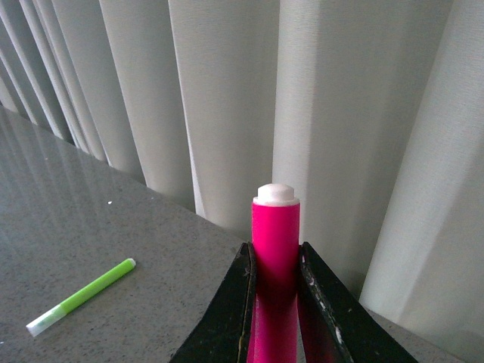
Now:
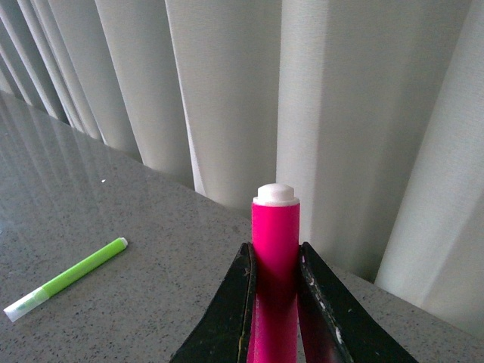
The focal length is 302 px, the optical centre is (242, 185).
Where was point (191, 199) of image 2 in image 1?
[192, 221]
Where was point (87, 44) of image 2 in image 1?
[98, 78]
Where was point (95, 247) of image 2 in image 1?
[105, 267]
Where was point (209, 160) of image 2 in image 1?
[209, 187]
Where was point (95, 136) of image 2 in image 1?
[100, 157]
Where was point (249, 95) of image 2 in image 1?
[247, 131]
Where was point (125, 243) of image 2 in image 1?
[133, 263]
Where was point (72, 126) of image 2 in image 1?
[77, 147]
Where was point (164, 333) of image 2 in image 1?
[171, 346]
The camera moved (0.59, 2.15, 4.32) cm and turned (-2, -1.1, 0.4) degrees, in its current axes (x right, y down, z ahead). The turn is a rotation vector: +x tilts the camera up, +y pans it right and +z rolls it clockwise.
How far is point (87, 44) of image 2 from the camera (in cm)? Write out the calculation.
Same point in image 1: (98, 78)
Lens distortion: small
Corrected for the turn = (98, 78) rotated by (2, 1.1, -0.4) degrees = (102, 68)
Shift in y = 68 - 44 = 24 px
Pixels from centre = 68 - 185 = -117 px
Depth = (focal length · move down - pixels from centre · move ahead) / shift = (302 · 2.15 - (-117) · 4.32) / 24 = (649.3 - (-505.44)) / 24 = 1154.74 / 24 = 48.1 cm
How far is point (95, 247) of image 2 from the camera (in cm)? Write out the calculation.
Same point in image 1: (105, 267)
Lens distortion: small
Corrected for the turn = (105, 267) rotated by (2, 1.1, -0.4) degrees = (114, 256)
Shift in x = 114 - 95 = 19 px
Pixels from centre = 114 - 242 = -128 px
Depth = (focal length · move right - pixels from centre · move ahead) / shift = (302 · 0.59 - (-128) · 4.32) / 19 = (178.18 - (-552.96)) / 19 = 731.14 / 19 = 38.5 cm
